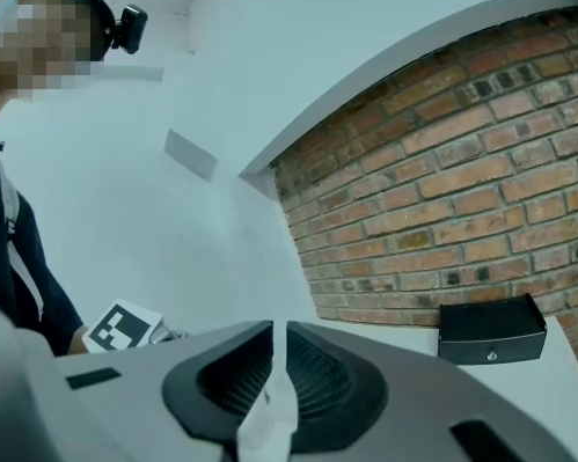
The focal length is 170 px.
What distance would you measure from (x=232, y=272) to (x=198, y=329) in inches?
9.83

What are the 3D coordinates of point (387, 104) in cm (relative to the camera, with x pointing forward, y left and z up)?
(37.2, -25.8, 33.3)

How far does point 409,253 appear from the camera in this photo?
0.417 metres

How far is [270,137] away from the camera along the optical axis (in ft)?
1.557

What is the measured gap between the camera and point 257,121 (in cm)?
49.0

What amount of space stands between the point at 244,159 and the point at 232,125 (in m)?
0.146

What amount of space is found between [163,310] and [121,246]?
268 millimetres

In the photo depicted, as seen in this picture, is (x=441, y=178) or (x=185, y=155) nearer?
(x=441, y=178)

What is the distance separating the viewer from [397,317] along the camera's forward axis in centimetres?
45.9

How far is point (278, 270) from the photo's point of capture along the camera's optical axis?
64.8 centimetres

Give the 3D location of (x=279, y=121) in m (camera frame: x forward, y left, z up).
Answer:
(0.438, 0.024, 0.303)

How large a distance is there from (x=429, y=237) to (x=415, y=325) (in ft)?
0.894

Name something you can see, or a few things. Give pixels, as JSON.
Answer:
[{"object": "lid", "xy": [265, 415]}, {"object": "black box", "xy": [490, 330]}]

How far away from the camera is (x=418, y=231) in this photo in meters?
0.393

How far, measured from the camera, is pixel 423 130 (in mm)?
334

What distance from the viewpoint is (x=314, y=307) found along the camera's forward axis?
27.67 inches
